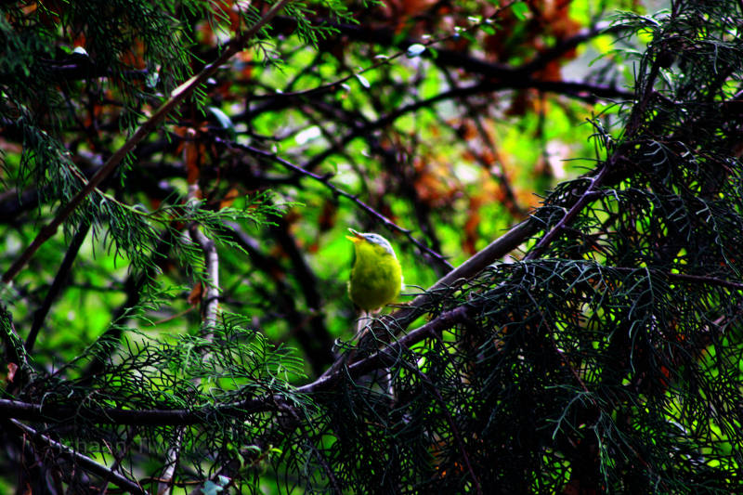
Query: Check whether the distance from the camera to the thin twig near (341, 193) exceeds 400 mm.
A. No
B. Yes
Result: B. Yes
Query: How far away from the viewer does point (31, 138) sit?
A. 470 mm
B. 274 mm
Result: A. 470 mm
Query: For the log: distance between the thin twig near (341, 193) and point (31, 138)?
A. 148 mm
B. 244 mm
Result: B. 244 mm
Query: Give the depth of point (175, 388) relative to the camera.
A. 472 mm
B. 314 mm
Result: A. 472 mm
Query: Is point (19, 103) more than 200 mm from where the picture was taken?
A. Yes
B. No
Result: A. Yes
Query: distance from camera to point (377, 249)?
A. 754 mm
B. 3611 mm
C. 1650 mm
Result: A. 754 mm
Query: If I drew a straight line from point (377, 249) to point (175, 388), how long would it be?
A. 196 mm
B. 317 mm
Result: B. 317 mm
